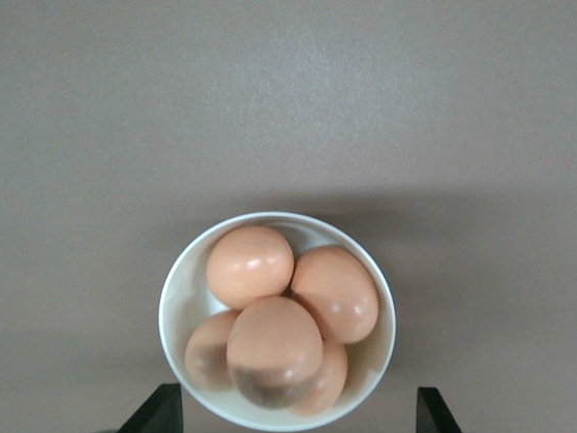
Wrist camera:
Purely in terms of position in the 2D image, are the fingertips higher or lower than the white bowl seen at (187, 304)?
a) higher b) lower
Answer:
b
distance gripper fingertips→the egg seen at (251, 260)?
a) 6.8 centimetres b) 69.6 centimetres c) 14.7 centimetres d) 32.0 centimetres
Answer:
a
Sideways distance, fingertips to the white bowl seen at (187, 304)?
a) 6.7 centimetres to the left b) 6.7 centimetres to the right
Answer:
a
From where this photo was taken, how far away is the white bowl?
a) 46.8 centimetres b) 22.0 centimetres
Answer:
b
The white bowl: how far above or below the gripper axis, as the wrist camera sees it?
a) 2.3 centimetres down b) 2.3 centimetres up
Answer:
b
